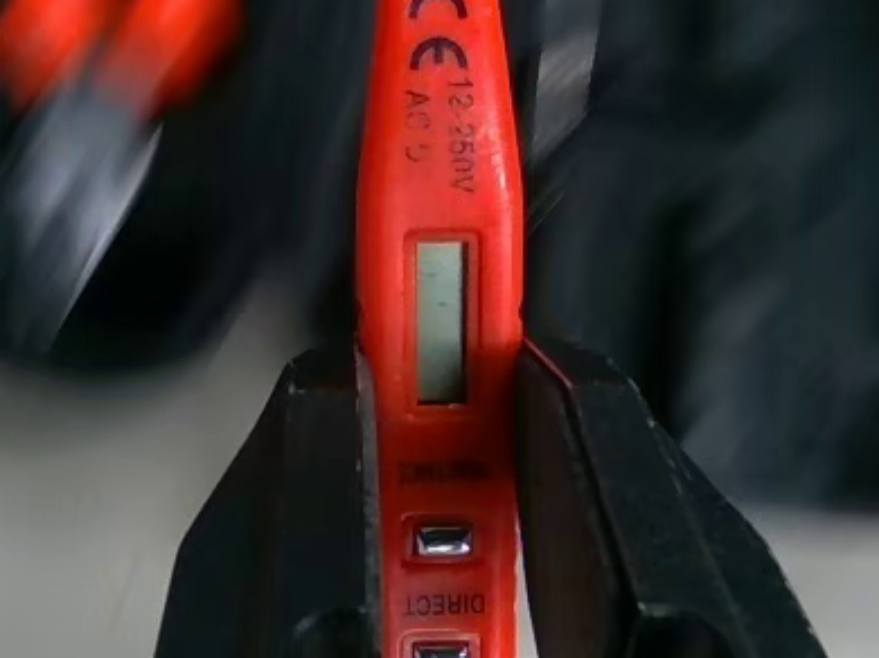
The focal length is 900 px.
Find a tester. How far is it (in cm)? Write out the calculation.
Pixel: (433, 314)
Endpoints: (359, 241), (521, 241)
Size in pixels = 521 - 359 = 162 px
Actual size ≈ 1.6 cm
Distance = focal length · actual size / size in pixels = 900 · 1.6 / 162 = 8.9 cm
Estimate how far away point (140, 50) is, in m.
0.160
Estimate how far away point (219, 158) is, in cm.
15.7
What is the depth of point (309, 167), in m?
0.154
